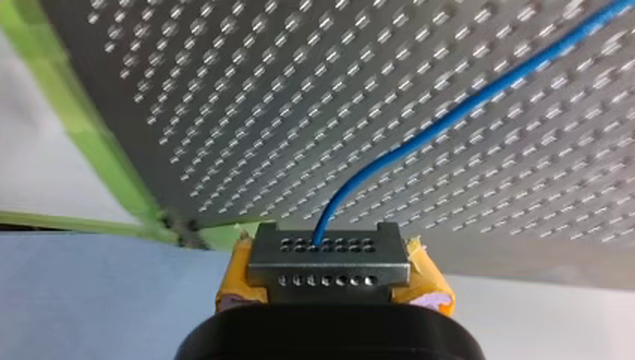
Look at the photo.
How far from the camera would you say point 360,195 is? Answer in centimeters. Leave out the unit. 34.6
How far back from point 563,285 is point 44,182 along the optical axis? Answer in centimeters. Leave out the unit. 7.8
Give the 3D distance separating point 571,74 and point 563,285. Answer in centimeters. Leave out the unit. 20.4
